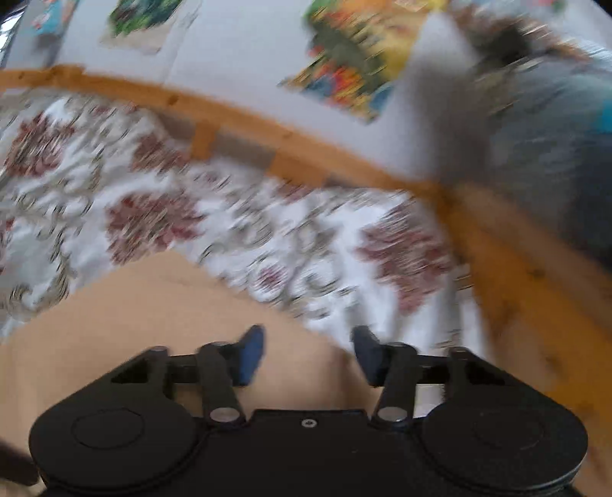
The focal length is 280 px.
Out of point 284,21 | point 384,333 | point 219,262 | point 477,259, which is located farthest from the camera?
point 284,21

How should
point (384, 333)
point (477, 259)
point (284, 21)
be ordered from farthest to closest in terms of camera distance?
point (284, 21)
point (477, 259)
point (384, 333)

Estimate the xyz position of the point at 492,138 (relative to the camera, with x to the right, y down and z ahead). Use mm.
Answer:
(295, -205, 363)

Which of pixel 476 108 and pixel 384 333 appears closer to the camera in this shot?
pixel 384 333

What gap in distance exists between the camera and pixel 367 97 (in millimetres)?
550

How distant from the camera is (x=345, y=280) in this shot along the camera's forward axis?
0.327 meters

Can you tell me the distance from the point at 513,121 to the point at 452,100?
1.006 ft

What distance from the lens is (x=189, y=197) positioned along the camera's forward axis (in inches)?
15.31

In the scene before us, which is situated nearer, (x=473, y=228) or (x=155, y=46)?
(x=473, y=228)

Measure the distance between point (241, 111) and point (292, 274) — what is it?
38.9 centimetres

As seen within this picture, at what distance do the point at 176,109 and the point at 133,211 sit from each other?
0.323 m

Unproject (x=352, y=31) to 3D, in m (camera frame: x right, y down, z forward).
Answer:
(0.095, -0.523, 0.479)

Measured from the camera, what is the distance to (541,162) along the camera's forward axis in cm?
24.8

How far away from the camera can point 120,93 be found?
0.480 metres

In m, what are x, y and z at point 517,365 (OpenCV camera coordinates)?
(0.249, 0.121, 0.263)

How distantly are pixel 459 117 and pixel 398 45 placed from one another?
22.2cm

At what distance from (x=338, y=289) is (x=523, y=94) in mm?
366

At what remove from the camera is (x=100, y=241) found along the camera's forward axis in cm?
28.3

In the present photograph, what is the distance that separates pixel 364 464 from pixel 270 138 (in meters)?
0.582

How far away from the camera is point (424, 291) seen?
0.347 metres

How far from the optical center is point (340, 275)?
0.330m

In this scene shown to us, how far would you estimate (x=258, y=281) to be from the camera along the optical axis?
330 millimetres

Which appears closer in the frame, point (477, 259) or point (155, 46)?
point (477, 259)
